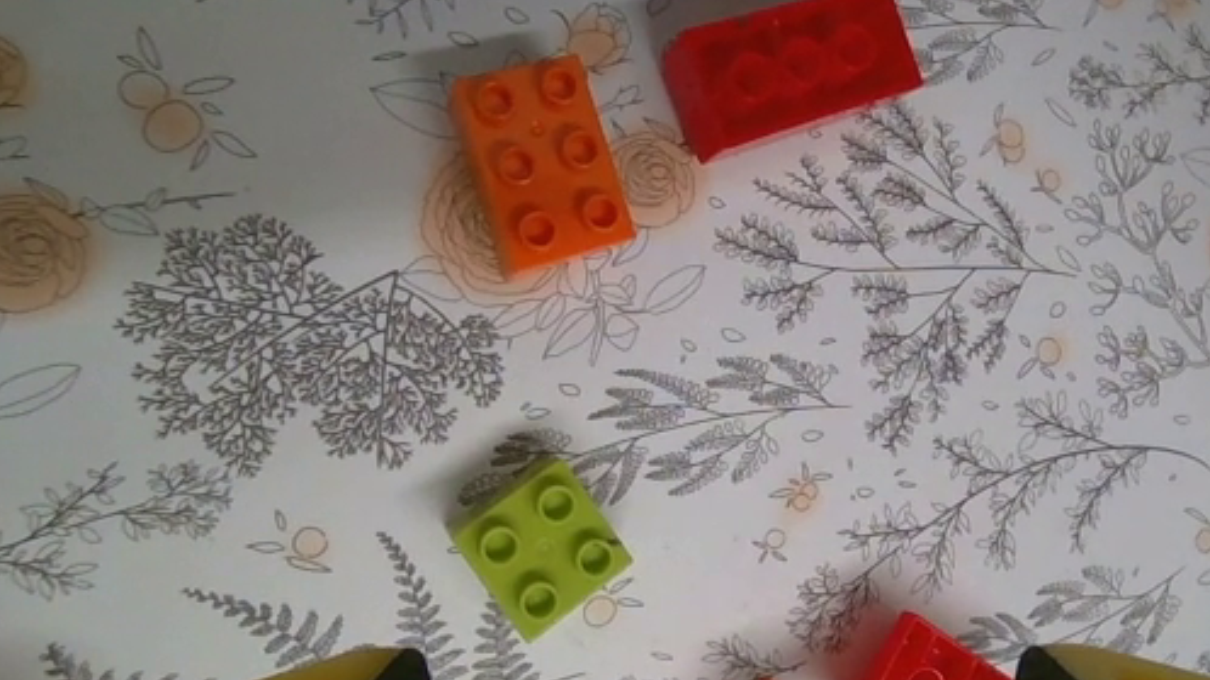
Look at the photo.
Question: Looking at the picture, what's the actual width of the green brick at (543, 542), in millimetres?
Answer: 32 mm

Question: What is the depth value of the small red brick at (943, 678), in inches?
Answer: 10.0 in

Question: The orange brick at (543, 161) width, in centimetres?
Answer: 3.3 cm

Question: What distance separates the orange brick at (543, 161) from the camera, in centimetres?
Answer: 22.7 cm

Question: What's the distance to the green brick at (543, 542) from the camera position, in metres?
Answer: 0.223 m

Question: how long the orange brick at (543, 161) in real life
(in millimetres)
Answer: 47 mm

